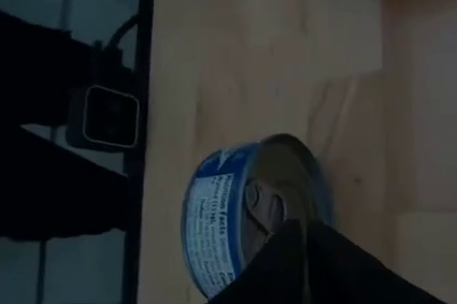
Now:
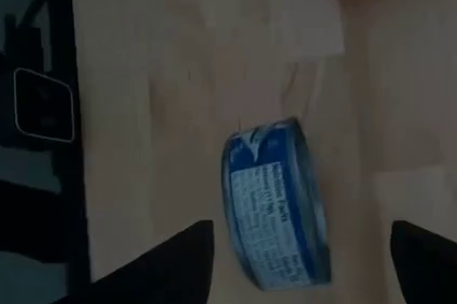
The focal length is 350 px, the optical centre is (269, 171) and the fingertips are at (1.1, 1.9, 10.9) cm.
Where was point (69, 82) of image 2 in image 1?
[139, 94]
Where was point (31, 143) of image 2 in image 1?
[102, 147]
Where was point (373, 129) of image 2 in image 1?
[404, 160]
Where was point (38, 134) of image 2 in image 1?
[104, 141]
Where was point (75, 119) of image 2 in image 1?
[140, 127]
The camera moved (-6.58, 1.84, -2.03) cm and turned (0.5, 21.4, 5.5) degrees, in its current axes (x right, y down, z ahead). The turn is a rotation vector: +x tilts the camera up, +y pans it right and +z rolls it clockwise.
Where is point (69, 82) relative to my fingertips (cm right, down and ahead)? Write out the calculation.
Match in image 1: (139, 94)
Lens distortion: small
Without the rotation = (139, 94) rotated by (-0.5, -21.4, -5.5) degrees = (-53, 101)
Parallax in x = -53 - 69 = -122 px
Pixels from centre = -53 - 269 = -322 px
Depth = (focal length * move right - pixels from centre * move ahead) / parallax = (350 * (-6.58) - (-322) * (-2.03)) / (-122) = (-2303 - 653.66) / (-122) = -2956.66 / (-122) = 24.2 cm
Right of the camera: about -14.0 cm
Down from the camera: about -6.2 cm
From the fingertips = (right, down, depth) - fingertips = (-14.0, -6.2, 24.2) - (1.1, 1.9, 10.9) = (-15.1, -8.1, 13.3) cm
Would the fingertips close on that exact spot? no
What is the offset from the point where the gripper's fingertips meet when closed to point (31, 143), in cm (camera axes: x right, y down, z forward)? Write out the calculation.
Match in image 1: (102, 147)
Lens distortion: small
Without the rotation = (102, 147) rotated by (-0.5, -21.4, -5.5) degrees = (-107, 172)
Parallax in x = -107 - 31 = -138 px
Pixels from centre = -107 - 269 = -376 px
Depth = (focal length * move right - pixels from centre * move ahead) / parallax = (350 * (-6.58) - (-376) * (-2.03)) / (-138) = (-2303 - 763.28) / (-138) = -3066.28 / (-138) = 22.2 cm
Right of the camera: about -15.3 cm
Down from the camera: about -1.8 cm
From the fingertips = (right, down, depth) - fingertips = (-15.3, -1.8, 22.2) - (1.1, 1.9, 10.9) = (-16.4, -3.7, 11.3) cm
Would the fingertips close on that exact spot? no
